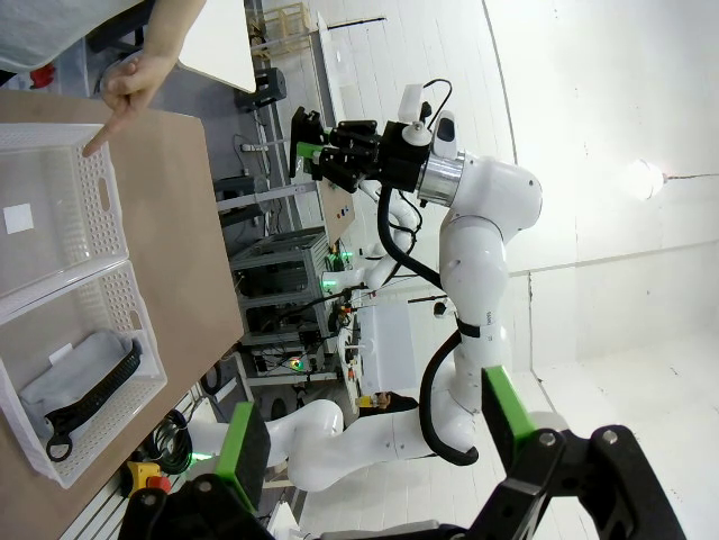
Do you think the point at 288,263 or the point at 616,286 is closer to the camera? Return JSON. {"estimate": "point at 288,263"}
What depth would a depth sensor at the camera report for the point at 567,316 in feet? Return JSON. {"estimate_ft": 14.0}
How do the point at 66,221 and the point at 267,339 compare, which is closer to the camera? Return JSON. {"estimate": "point at 66,221"}
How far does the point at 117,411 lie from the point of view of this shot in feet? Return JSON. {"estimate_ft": 1.7}
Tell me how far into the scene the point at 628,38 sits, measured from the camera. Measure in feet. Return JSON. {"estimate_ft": 10.9}
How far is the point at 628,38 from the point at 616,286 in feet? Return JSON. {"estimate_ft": 9.5}
